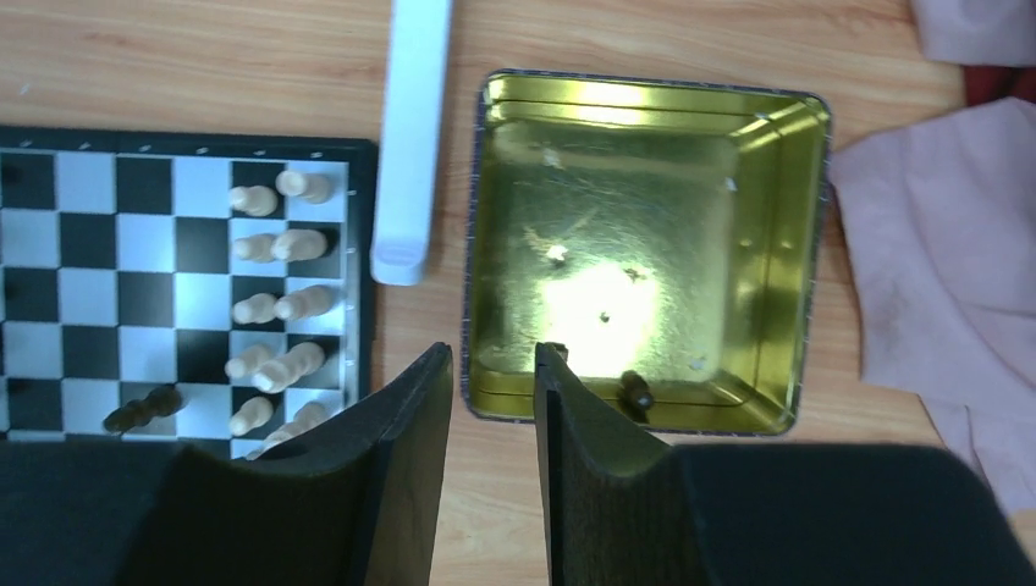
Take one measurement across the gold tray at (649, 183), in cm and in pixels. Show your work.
Real size ~ 17.8 cm
Opposite edges: (469, 242), (812, 265)
Size in pixels = sqrt((812 - 469)**2 + (265 - 242)**2) = 344 px
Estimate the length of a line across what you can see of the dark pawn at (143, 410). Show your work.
Real size ~ 4.1 cm
Opposite edges: (105, 429), (180, 393)
Size in pixels = sqrt((180 - 105)**2 + (429 - 393)**2) = 83 px
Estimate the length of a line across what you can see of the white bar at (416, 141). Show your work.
Real size ~ 3.0 cm
Opposite edges: (381, 138), (437, 144)
Size in pixels = sqrt((437 - 381)**2 + (144 - 138)**2) = 56 px
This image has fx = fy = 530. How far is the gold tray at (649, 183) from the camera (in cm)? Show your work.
Distance = focal length * real size / size in pixels = 530 * 17.8 / 344 = 27.4 cm
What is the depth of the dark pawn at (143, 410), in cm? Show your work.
Distance = focal length * real size / size in pixels = 530 * 4.1 / 83 = 26.2 cm
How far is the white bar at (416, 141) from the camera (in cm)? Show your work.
Distance = focal length * real size / size in pixels = 530 * 3.0 / 56 = 28.4 cm
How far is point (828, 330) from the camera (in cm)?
31.1
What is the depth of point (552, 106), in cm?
29.4
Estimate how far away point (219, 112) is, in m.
0.300
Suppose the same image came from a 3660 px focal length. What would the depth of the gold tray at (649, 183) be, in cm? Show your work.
Distance = focal length * real size / size in pixels = 3660 * 17.8 / 344 = 189.4 cm
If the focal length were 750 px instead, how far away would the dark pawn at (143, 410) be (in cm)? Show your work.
Distance = focal length * real size / size in pixels = 750 * 4.1 / 83 = 37.0 cm
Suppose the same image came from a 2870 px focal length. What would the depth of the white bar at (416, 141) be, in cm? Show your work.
Distance = focal length * real size / size in pixels = 2870 * 3.0 / 56 = 153.8 cm
